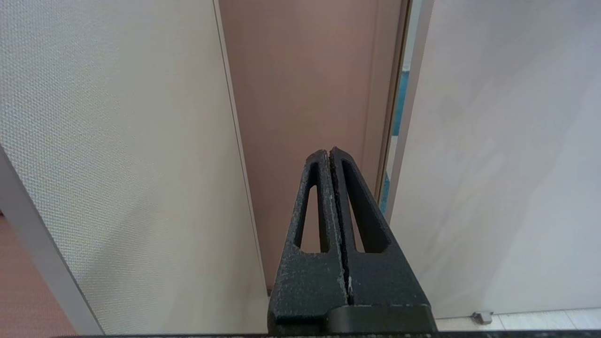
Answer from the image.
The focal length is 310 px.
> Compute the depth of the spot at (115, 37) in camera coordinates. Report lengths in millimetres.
235
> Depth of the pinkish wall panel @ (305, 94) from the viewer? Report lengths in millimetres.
598
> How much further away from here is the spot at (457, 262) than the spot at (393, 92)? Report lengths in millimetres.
176
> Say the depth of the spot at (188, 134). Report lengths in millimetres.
364
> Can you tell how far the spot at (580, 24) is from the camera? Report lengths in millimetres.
426
